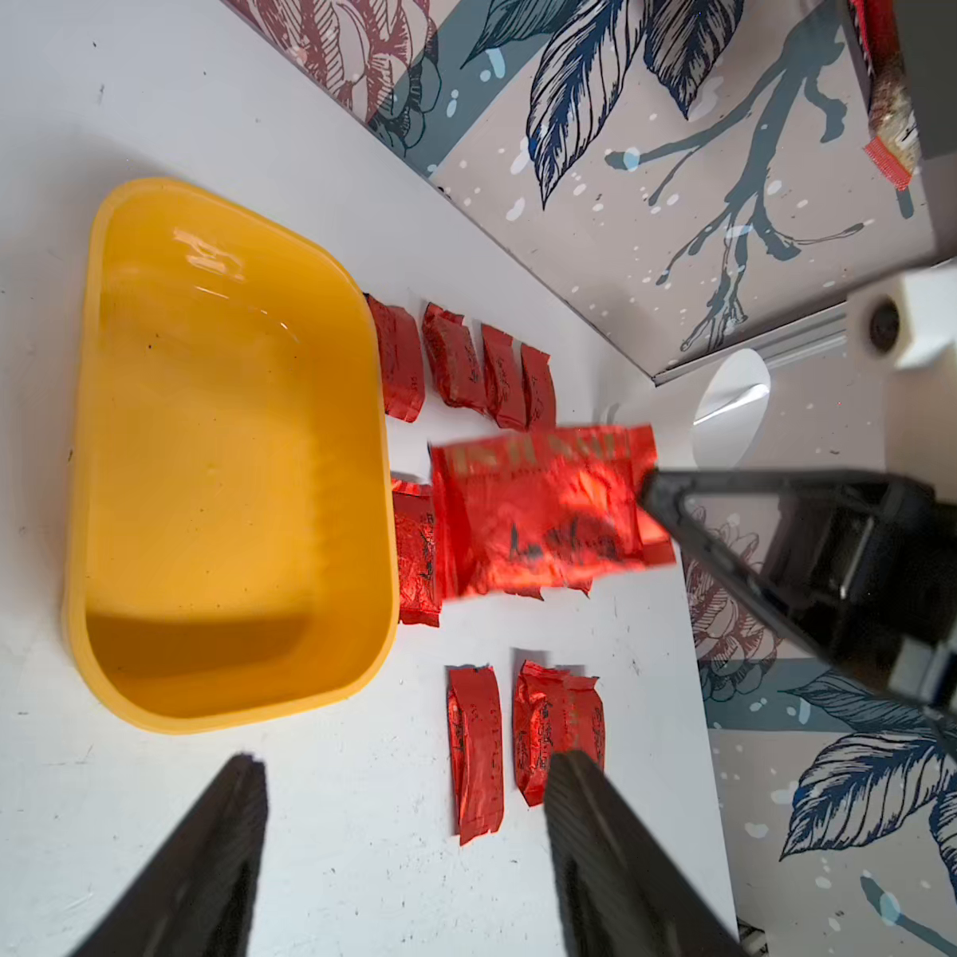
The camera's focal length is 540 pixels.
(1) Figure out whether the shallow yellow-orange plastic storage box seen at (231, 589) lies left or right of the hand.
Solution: left
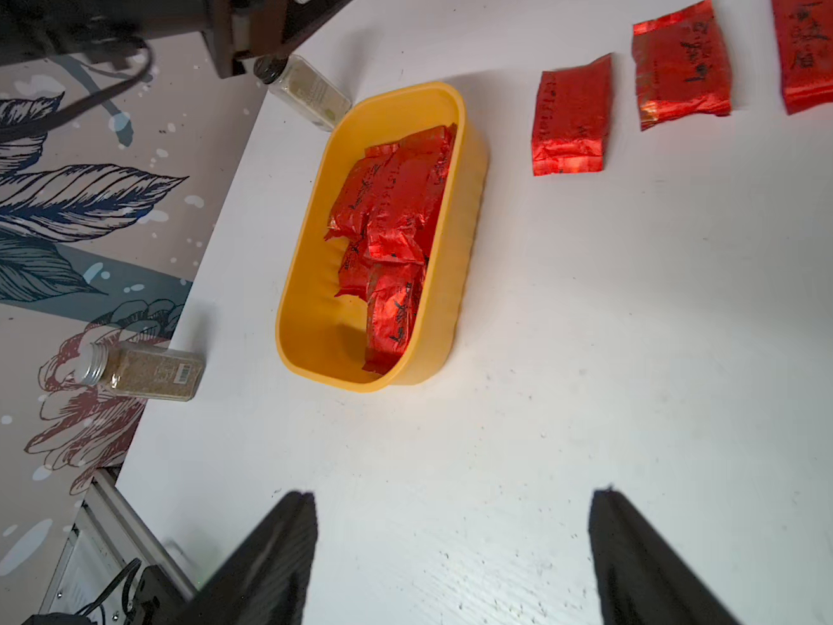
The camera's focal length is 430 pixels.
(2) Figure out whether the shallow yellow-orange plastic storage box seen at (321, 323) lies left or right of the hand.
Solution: left
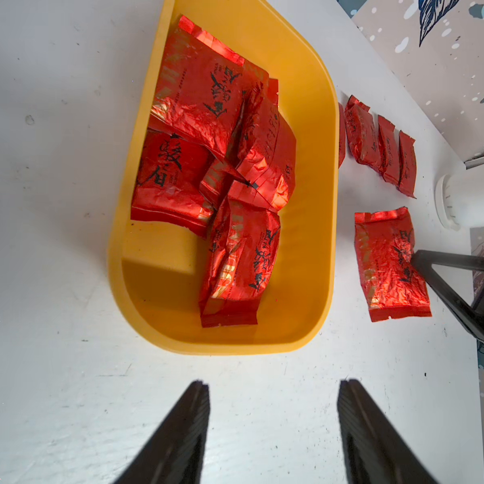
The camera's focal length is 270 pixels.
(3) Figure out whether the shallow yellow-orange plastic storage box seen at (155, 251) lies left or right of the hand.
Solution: left
